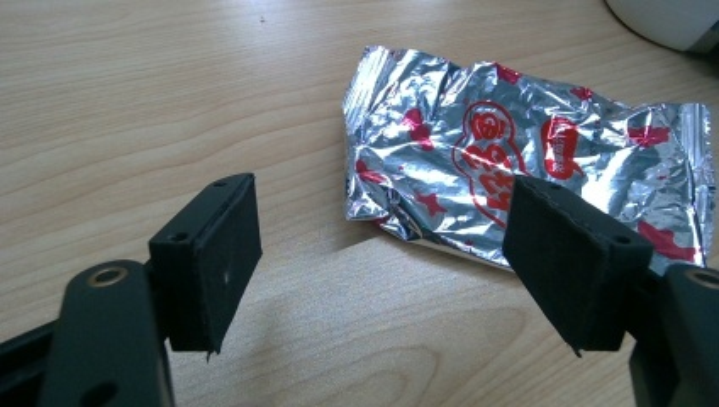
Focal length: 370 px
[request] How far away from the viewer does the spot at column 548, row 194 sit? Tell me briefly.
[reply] Somewhere near 9.1 cm.
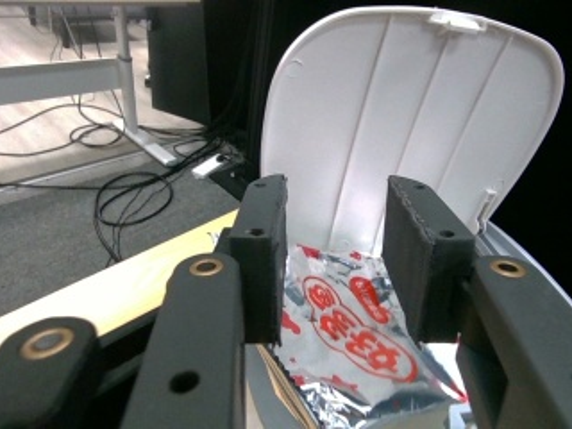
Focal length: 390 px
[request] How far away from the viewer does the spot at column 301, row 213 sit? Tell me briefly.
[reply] Somewhere near 23.1 cm.
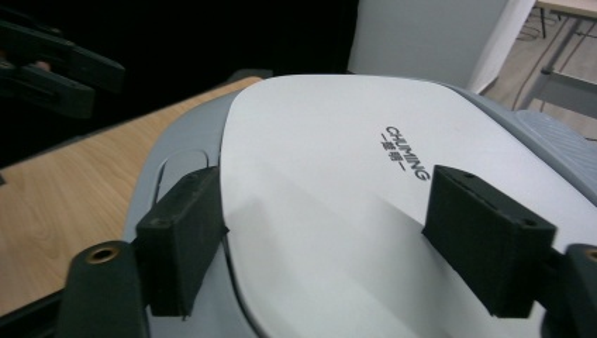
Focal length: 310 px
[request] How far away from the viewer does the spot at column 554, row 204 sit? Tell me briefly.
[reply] Somewhere near 12.2 cm.
